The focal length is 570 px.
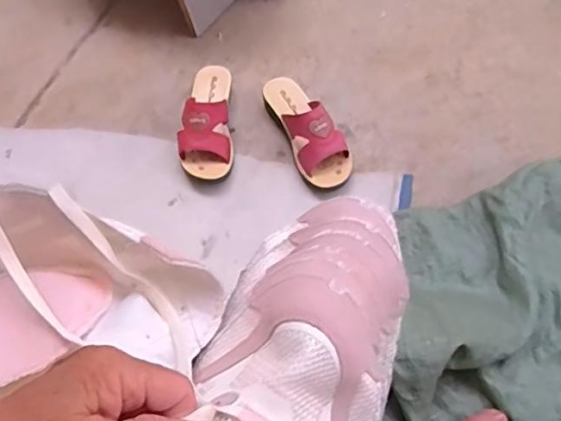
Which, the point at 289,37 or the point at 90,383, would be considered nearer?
the point at 90,383

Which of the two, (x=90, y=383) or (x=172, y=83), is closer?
(x=90, y=383)

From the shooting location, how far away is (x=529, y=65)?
100.1 cm

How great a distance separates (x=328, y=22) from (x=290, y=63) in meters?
0.118

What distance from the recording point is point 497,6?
3.516ft

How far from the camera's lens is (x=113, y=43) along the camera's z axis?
1.066 meters

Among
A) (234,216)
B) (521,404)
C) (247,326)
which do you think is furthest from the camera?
(234,216)

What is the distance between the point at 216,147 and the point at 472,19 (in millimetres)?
549

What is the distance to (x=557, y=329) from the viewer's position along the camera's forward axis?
0.771 metres

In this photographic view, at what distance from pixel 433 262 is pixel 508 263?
9.6 cm

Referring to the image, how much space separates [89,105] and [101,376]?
33.05 inches

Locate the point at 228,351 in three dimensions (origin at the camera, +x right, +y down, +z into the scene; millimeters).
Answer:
(-32, 87, 350)

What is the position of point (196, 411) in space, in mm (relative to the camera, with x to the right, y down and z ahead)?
(-41, 98, 275)

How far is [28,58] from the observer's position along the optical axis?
1.075 metres

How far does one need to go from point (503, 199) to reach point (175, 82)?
0.578 metres

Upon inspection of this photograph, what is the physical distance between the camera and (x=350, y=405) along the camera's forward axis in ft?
1.077

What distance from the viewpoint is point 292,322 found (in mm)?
322

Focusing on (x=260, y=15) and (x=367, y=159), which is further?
(x=260, y=15)

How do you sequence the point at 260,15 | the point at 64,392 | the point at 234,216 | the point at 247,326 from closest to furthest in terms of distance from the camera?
the point at 64,392 < the point at 247,326 < the point at 234,216 < the point at 260,15

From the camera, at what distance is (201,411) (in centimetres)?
27.5

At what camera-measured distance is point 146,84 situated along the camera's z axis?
1007mm

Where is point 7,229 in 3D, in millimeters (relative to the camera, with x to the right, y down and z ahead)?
(-174, 12, 355)

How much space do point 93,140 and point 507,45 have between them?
0.745 meters
